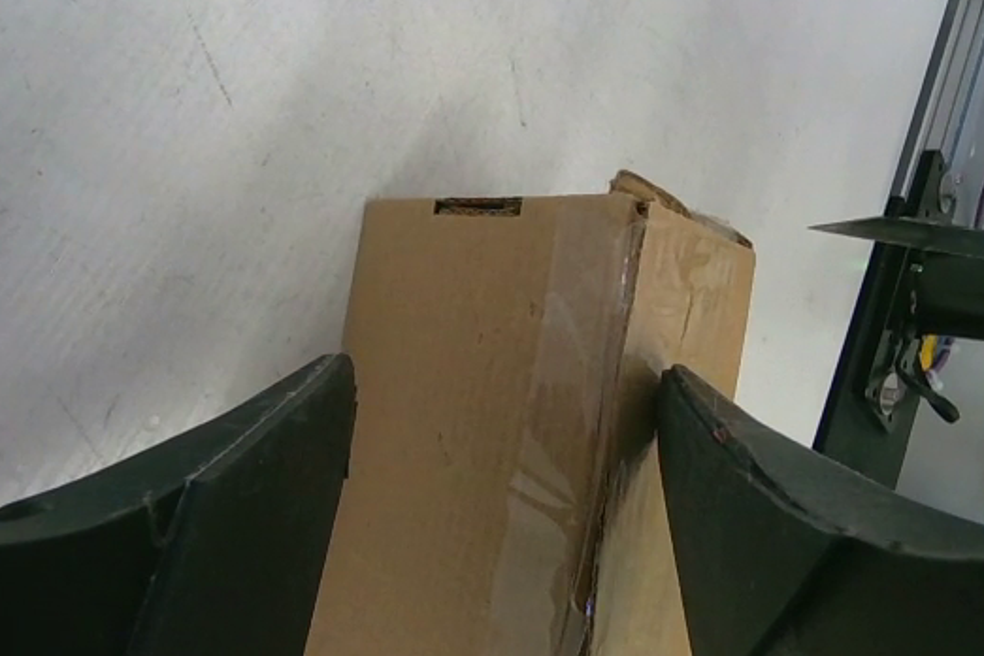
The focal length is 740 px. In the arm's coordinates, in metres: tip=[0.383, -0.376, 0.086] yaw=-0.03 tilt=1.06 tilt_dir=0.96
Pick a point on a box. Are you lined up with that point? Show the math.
Box: pixel (492, 455)
Where the gripper would land if lowered vertically: (402, 357)
Offset right in the image ~ 0.003 m
Offset up in the image ~ -0.018 m
Image right, in the arm's axes = (cos(yaw), sin(yaw)) = (cos(-0.03), sin(-0.03)) = (1.000, -0.030)
Image up, in the arm's axes = (-sin(yaw), cos(yaw)) = (0.030, 1.000)
Move = offset right * image right + offset up * image up = 0.003 * (1.000, -0.030) + (-0.018) * (0.030, 1.000) = (0.002, -0.018) m
Target = tip + move = (0.383, -0.376) + (0.002, -0.018) = (0.385, -0.394) m
Distance to move = sqrt(0.002**2 + (-0.018)**2) = 0.018 m
Lined up (within 0.02 m)? 0.018 < 0.02, so yes
